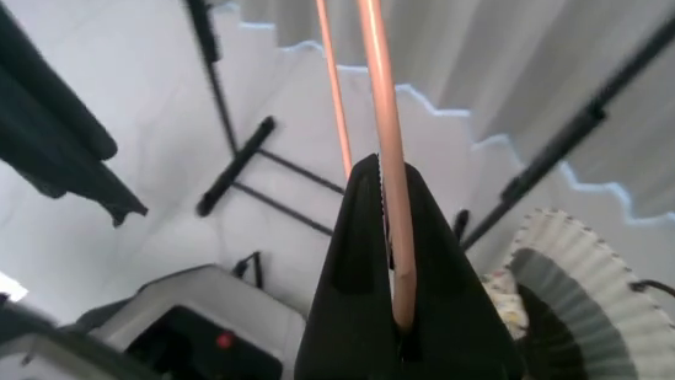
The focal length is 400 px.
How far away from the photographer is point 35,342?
1.183 ft

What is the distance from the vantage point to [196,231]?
1.191m

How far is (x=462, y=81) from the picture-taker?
4.318 feet

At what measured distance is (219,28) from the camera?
155.6 centimetres

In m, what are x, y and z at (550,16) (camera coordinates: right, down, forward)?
(0.538, -0.439, 0.969)

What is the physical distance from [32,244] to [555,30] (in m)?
1.528

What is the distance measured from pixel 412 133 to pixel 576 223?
0.704 meters

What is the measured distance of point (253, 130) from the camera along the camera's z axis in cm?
137.1

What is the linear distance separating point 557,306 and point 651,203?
623 mm

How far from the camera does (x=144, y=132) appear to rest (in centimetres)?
133.3

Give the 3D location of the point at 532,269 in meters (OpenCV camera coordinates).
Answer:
(0.477, 0.195, 0.954)

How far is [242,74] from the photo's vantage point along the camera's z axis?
1.476 meters

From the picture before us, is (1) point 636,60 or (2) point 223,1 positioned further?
(2) point 223,1

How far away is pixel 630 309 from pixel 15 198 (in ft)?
5.232

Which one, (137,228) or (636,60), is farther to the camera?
(137,228)

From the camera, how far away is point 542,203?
1318mm

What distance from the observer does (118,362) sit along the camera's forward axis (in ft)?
1.333

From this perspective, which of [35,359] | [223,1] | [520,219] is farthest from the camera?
[223,1]

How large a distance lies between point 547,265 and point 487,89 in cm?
63.0

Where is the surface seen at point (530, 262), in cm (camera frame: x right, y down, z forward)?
(46.5, 17.5, 94.2)

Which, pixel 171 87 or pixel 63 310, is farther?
pixel 171 87

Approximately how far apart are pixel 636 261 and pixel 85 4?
87.47 inches

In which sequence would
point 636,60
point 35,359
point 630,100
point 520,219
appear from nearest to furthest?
point 35,359, point 636,60, point 630,100, point 520,219
